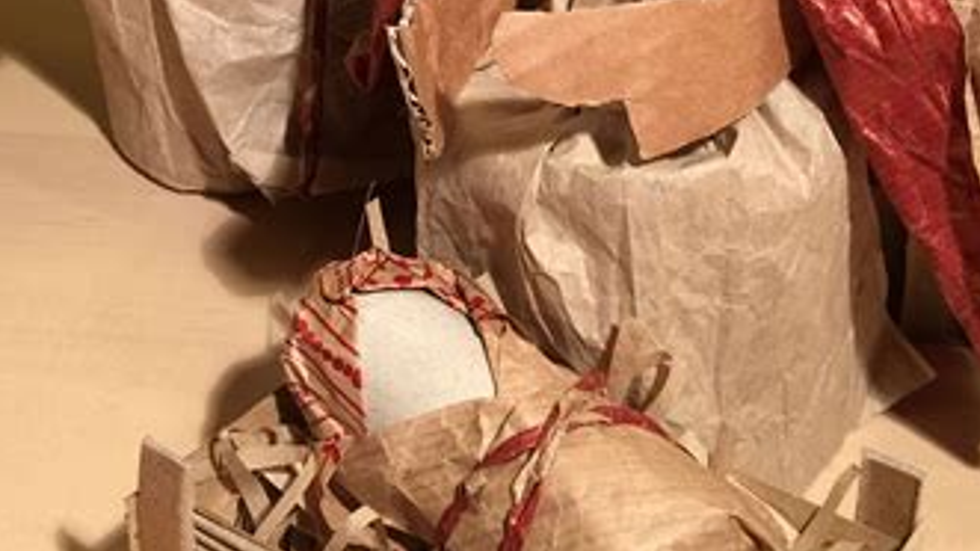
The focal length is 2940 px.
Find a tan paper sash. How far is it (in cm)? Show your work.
Position in the image: (661, 57)
Opposite edges: (501, 69), (806, 42)
Size in the image = √((806 - 501)² + (69 - 42)²) = 306 px
Real size ≈ 9.4 cm
Distance from the camera = focal length · real size / size in the image = 2940 · 9.4 / 306 = 90.3 cm
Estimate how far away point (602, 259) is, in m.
0.927
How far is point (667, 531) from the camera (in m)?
0.838
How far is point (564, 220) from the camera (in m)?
0.929
